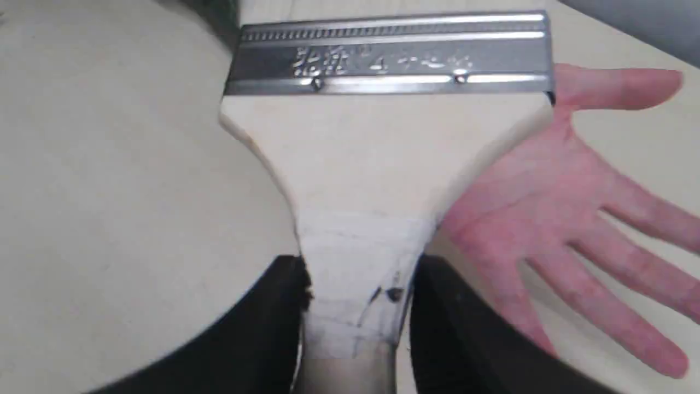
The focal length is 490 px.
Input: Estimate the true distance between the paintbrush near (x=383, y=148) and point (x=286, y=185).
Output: About 1.0 inches apart.
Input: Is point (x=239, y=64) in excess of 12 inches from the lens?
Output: nope
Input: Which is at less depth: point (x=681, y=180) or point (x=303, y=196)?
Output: The nearer one is point (x=303, y=196).
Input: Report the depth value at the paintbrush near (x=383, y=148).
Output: Its depth is about 4.8 inches.
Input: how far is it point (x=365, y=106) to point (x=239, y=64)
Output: ~1.6 inches
